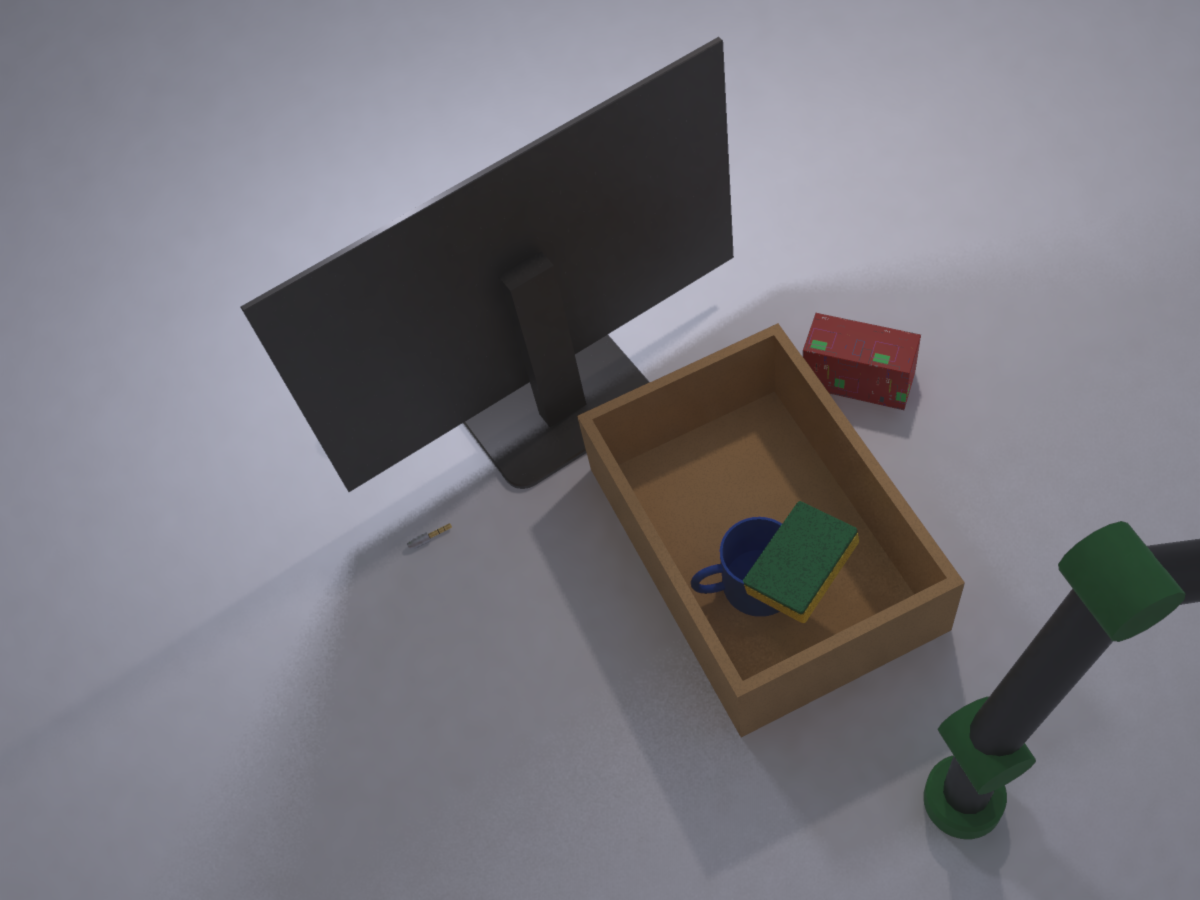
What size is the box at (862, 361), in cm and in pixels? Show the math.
Physical size ≈ 13.0 cm
Edge pixels: (803, 349), (914, 372)
Size in the image = √((914 − 803)² + (372 − 349)²) = 113 px
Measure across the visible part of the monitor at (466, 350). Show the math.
Physical size ≈ 55.4 cm
Edge pixels: (316, 436), (730, 202)
Size in the image = √((730 − 316)² + (436 − 202)²) = 476 px
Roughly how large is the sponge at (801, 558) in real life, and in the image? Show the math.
Physical size ≈ 11.7 cm
Edge pixels: (771, 605), (830, 516)
Size in the image = √((830 − 771)² + (605 − 516)²) = 107 px
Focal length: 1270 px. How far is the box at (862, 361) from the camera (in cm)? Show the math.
Depth = focal length × physical size / size in the image = 1270 × 13.0 / 113 = 146.1 cm
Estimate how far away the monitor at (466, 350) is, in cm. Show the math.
Depth = focal length × physical size / size in the image = 1270 × 55.4 / 476 = 147.8 cm
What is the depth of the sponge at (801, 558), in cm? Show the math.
Depth = focal length × physical size / size in the image = 1270 × 11.7 / 107 = 138.9 cm
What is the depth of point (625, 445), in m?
1.51
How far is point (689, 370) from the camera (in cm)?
145.8
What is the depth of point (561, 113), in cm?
187.4
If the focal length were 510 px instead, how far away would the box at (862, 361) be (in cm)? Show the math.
Depth = focal length × physical size / size in the image = 510 × 13.0 / 113 = 58.7 cm
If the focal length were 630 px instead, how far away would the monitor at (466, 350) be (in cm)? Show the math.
Depth = focal length × physical size / size in the image = 630 × 55.4 / 476 = 73.3 cm
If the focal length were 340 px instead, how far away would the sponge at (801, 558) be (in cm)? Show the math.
Depth = focal length × physical size / size in the image = 340 × 11.7 / 107 = 37.2 cm
